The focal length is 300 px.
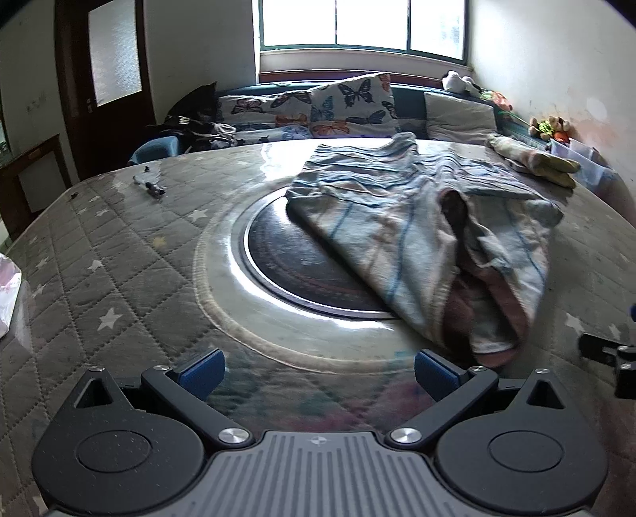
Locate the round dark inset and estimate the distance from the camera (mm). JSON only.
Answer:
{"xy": [303, 258], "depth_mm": 237}

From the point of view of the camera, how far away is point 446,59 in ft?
6.981

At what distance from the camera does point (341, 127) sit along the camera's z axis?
5.439 ft

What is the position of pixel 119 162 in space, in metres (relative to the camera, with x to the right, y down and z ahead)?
(-1.681, -0.973, 1.885)

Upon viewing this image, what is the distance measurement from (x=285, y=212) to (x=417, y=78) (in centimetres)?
244.7

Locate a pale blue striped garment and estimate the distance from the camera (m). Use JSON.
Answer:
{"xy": [422, 223], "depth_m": 0.220}

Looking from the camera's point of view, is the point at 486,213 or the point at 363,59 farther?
the point at 363,59

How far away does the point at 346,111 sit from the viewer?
1.639 metres

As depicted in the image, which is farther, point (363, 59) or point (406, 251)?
point (363, 59)

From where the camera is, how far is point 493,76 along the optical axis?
6.117 feet

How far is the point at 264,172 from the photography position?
1.279ft

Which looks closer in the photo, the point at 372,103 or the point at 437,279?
the point at 437,279

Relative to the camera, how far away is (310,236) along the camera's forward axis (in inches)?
10.33

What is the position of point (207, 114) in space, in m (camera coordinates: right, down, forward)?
(-0.711, -1.027, 1.534)

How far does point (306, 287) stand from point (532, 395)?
164 millimetres

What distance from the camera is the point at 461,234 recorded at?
22.1cm

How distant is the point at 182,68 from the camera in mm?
1469

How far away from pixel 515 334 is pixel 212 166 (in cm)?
46.2

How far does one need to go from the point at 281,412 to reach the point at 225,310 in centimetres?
8.5
